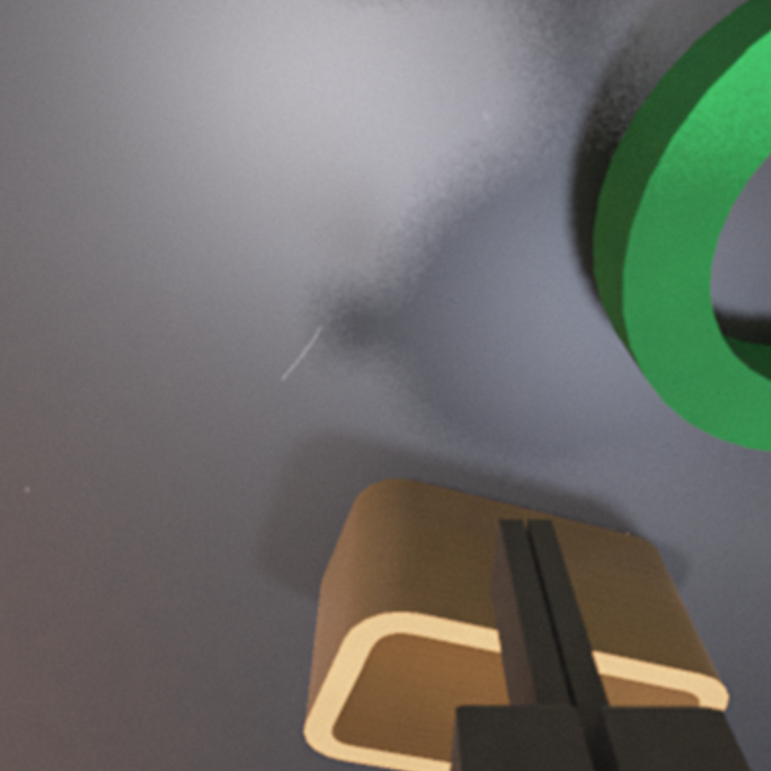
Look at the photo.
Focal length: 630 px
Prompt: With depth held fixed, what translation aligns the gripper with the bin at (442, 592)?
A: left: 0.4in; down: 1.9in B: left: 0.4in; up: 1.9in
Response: A: left: 0.4in; down: 1.9in

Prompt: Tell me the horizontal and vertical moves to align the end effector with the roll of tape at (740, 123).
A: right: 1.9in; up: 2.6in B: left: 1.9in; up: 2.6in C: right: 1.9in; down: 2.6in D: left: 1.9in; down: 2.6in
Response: A: right: 1.9in; up: 2.6in

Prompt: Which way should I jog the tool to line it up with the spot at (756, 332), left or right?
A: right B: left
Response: A: right

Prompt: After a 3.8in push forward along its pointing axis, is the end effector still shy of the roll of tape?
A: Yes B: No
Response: B: No

